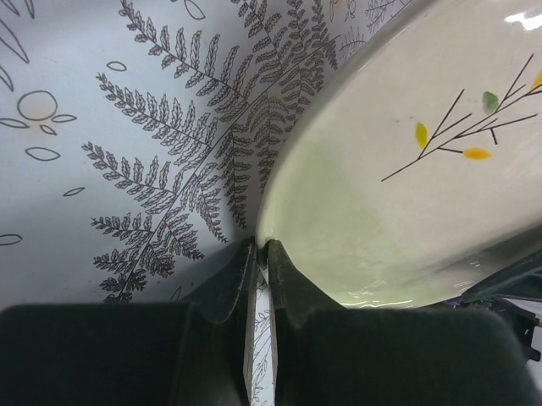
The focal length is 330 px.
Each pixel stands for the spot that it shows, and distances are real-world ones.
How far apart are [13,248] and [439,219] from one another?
0.178 m

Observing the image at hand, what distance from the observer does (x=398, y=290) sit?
21.0 centimetres

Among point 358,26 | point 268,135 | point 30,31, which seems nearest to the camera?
point 30,31

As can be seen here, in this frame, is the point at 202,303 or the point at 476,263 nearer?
the point at 202,303

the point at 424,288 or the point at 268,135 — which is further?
the point at 424,288

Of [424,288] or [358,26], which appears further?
[424,288]

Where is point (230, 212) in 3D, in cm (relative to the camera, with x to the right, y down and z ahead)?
(-1.4, 0.3, 13.7)

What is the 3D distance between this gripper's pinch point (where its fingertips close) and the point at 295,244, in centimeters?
1.9

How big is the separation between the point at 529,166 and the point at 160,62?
6.63 inches

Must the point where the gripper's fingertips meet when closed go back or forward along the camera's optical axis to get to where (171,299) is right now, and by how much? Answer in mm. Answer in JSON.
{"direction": "back", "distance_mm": 26}

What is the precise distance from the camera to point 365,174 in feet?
0.470

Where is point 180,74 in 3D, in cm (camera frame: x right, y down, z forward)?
(-2.6, -4.1, 10.2)

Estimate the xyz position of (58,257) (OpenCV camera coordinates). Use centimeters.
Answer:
(-5.5, 1.4, 8.7)

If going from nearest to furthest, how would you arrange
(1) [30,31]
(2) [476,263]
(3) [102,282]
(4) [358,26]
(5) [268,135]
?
(1) [30,31], (3) [102,282], (5) [268,135], (4) [358,26], (2) [476,263]

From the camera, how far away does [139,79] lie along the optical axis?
0.092 m

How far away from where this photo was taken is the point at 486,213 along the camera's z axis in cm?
17.5

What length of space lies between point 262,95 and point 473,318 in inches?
4.63

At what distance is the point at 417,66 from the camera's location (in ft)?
0.370

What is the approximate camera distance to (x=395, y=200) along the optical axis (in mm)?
158

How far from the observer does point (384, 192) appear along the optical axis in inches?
6.02

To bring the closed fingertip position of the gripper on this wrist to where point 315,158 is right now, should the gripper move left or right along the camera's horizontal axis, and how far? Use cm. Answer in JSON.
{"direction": "right", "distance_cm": 2.1}

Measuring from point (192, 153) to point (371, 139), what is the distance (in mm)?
69

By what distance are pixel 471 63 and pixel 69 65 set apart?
0.419 ft

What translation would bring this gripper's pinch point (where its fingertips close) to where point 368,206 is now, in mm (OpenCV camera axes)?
(51, -18, 8)

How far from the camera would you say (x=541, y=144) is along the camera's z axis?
147mm

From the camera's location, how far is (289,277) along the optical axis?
9.6cm

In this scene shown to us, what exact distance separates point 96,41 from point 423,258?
18.9 cm
